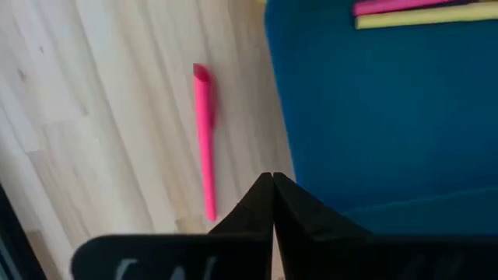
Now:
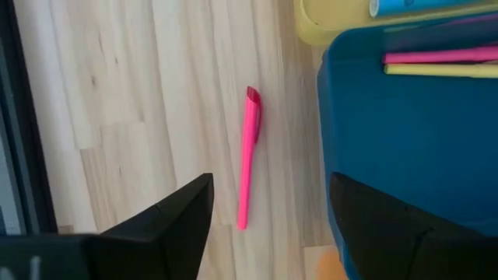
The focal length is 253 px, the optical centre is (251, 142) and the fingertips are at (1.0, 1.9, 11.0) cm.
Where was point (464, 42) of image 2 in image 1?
out of view
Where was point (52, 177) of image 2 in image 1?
[6, 184]
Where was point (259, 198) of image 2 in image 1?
[224, 177]
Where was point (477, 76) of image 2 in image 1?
[474, 18]
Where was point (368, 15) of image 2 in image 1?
out of view
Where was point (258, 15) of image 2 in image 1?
out of view
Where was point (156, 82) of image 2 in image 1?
[92, 69]
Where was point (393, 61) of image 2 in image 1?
[364, 11]
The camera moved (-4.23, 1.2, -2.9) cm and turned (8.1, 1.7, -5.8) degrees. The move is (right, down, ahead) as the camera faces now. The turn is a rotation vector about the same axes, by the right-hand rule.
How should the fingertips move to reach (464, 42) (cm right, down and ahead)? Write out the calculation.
Match in image 1: out of view, so can't triangulate
Estimated depth ≈ 20.8 cm
Right of the camera ≈ 17.8 cm
Down from the camera ≈ -8.3 cm
Offset = (right, down, depth) - fingertips = (17.8, -8.3, 20.8) - (1.0, 1.9, 11.0) = (16.8, -10.2, 9.8) cm
Would the fingertips close on that exact spot? no
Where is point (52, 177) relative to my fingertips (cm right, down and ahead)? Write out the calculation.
Match in image 1: (6, 184)
Lens distortion: small
Corrected for the turn = (6, 184) rotated by (-8.1, -1.7, 5.8) degrees = (-21, 196)
Shift in x = -21 - 52 = -73 px
Pixels from centre = -21 - 251 = -272 px
Depth = (focal length * move right - pixels from centre * move ahead) / shift = (253 * (-4.23) - (-272) * (-2.9)) / (-73) = (-1070.19 - 788.8) / (-73) = -1858.99 / (-73) = 25.5 cm
Right of the camera ≈ -20.3 cm
Down from the camera ≈ 3.6 cm
Offset = (right, down, depth) - fingertips = (-20.3, 3.6, 25.5) - (1.0, 1.9, 11.0) = (-21.3, 1.7, 14.5) cm
Would the fingertips close on that exact spot? no
